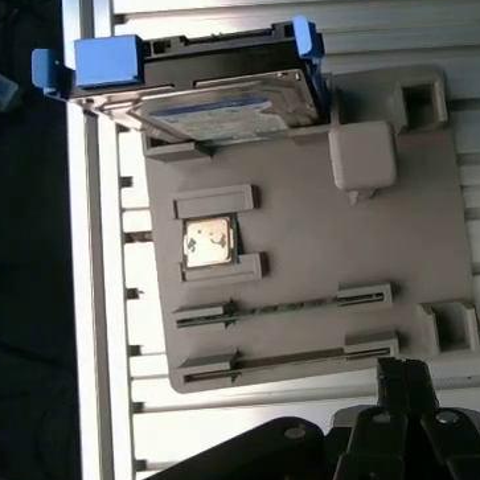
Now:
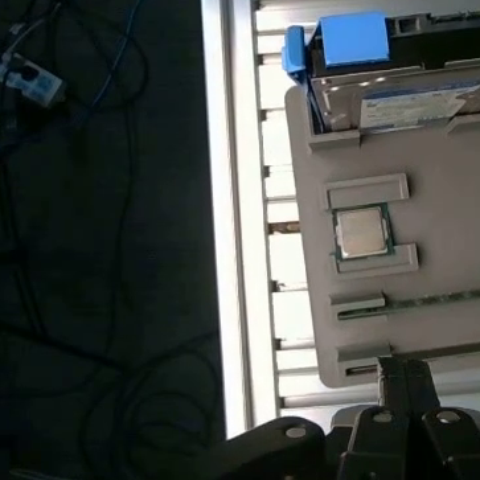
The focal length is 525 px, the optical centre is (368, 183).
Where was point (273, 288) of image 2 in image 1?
[129, 296]
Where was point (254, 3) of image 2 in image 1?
[115, 18]
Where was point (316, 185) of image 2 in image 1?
[165, 196]
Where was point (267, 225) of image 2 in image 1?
[125, 234]
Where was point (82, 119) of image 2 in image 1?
[39, 124]
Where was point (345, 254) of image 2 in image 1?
[191, 263]
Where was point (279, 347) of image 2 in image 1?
[136, 353]
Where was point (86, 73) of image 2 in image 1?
hidden
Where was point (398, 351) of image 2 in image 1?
[246, 357]
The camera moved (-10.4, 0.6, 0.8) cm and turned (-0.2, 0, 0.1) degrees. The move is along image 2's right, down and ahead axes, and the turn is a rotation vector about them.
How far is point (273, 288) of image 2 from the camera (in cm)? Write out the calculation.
Match in image 1: (129, 296)
Lens distortion: small
With the camera's turn undone = (129, 296) rotated by (0.2, 0, -0.1) degrees = (129, 295)
Shift in x = 129 - 273 = -144 px
Pixels from centre = 129 - 368 = -239 px
Depth = (focal length * move right - pixels from centre * move ahead) / shift = (525 * (-10.4) - (-239) * 0.8) / (-144) = (-5460 - (-191.2)) / (-144) = -5268.8 / (-144) = 36.6 cm
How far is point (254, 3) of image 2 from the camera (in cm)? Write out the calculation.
Match in image 1: (115, 18)
Lens distortion: small
With the camera's turn undone = (115, 18) rotated by (0.2, 0, -0.1) degrees = (114, 16)
Shift in x = 114 - 254 = -140 px
Pixels from centre = 114 - 368 = -254 px
Depth = (focal length * move right - pixels from centre * move ahead) / shift = (525 * (-10.4) - (-254) * 0.8) / (-140) = (-5460 - (-203.2)) / (-140) = -5256.8 / (-140) = 37.5 cm
